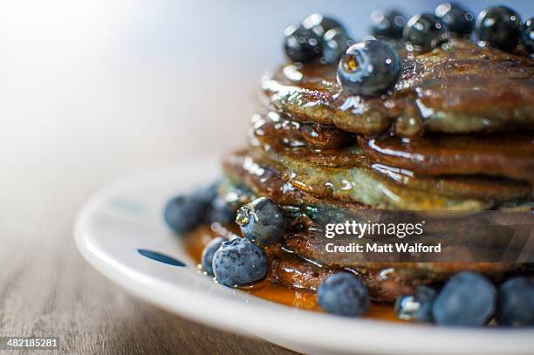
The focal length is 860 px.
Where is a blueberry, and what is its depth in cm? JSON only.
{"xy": [465, 301], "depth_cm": 19.9}
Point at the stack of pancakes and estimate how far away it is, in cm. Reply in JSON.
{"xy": [388, 154], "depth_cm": 21.8}
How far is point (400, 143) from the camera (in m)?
0.218
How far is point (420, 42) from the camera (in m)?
0.256
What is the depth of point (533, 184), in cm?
21.3
